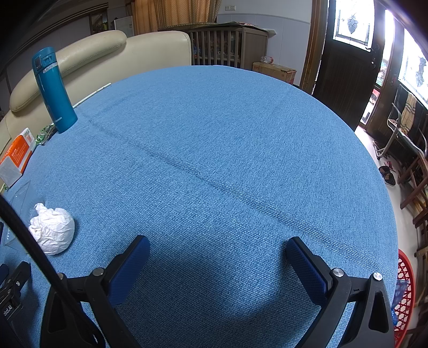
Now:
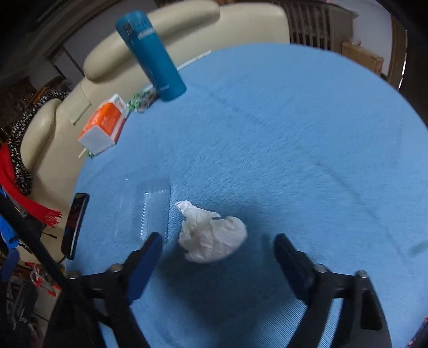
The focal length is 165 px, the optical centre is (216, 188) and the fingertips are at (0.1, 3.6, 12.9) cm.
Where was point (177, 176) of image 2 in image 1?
[49, 192]
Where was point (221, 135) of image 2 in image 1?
[83, 153]
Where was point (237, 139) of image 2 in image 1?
[92, 153]
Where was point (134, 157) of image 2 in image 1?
[30, 184]
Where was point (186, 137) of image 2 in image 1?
[61, 160]
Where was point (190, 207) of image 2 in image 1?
[42, 208]
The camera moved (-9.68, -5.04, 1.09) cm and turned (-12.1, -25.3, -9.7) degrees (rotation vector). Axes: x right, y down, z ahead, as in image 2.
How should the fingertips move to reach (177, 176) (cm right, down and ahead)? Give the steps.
Same point in image 1: (49, 192)
Lens distortion: too large to triangulate
Depth by eye ≈ 20.8 cm
Right of the camera ≈ -5.1 cm
Down from the camera ≈ -1.7 cm
Offset = (right, down, depth) - fingertips = (-5.1, -1.7, 20.8) - (0.1, 3.6, 12.9) = (-5.2, -5.3, 7.9) cm
Is that point where the fingertips would close? no
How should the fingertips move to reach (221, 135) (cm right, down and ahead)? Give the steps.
Same point in image 1: (83, 153)
Lens distortion: too large to triangulate
Depth by eye ≈ 21.6 cm
Right of the camera ≈ 0.6 cm
Down from the camera ≈ -7.2 cm
Offset = (right, down, depth) - fingertips = (0.6, -7.2, 21.6) - (0.1, 3.6, 12.9) = (0.5, -10.8, 8.7) cm
Is that point where the fingertips would close? no
